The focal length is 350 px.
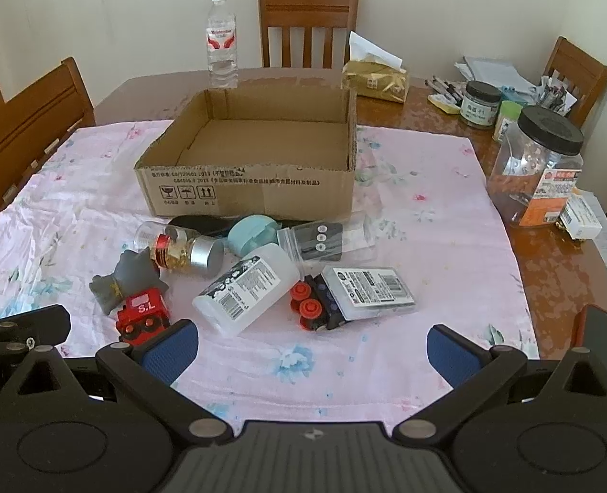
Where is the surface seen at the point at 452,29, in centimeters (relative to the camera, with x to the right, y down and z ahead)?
(61.1, -89.8, 117.7)

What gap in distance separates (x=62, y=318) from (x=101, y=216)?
0.33 m

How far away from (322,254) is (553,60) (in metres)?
1.50

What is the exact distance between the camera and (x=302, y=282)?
0.32 metres

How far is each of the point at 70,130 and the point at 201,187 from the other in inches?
19.34

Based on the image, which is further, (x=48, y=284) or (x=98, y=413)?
(x=48, y=284)

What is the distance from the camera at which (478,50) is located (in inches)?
48.24

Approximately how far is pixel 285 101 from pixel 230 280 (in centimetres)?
37.2

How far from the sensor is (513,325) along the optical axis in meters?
0.31

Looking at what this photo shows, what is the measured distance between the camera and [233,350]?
305 mm

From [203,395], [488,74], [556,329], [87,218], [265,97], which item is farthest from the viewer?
[488,74]

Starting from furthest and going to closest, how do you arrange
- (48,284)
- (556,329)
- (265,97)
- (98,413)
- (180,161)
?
(265,97) → (180,161) → (48,284) → (556,329) → (98,413)

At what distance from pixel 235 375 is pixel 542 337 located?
1.007ft

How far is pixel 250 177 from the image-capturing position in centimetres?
36.6

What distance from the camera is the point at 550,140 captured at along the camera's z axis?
321mm

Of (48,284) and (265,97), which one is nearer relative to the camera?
(48,284)

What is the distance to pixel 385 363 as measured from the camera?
0.965ft

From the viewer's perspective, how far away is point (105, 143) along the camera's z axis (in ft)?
1.82

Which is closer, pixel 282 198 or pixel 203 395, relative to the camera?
pixel 203 395

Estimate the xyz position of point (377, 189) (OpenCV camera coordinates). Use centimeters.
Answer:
(9.7, -7.4, 45.6)

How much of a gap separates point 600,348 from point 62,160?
842 millimetres

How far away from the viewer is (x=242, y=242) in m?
0.37

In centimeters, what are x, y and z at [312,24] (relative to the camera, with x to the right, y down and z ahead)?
(2.9, -85.6, 118.1)
